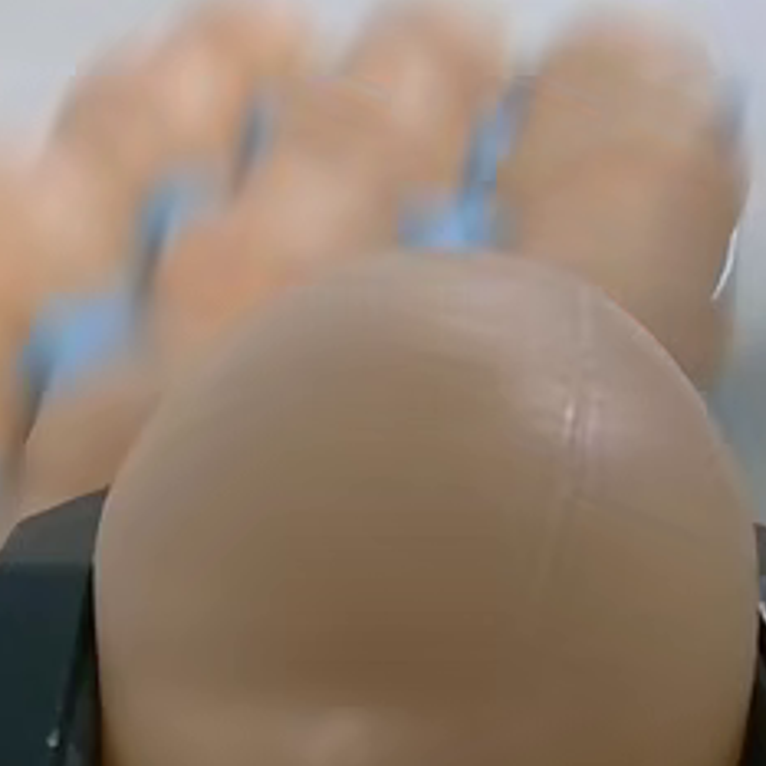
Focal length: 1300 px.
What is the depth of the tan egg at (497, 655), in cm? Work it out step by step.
Physical span ≈ 3.6 cm
Edges: (100, 655), (754, 655)
Span in the image = 754 − 100 = 654 px
Depth = focal length × physical span / span in the image = 1300 × 3.6 / 654 = 7.2 cm
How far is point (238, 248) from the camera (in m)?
0.228
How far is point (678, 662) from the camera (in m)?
0.067
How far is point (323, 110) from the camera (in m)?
0.263
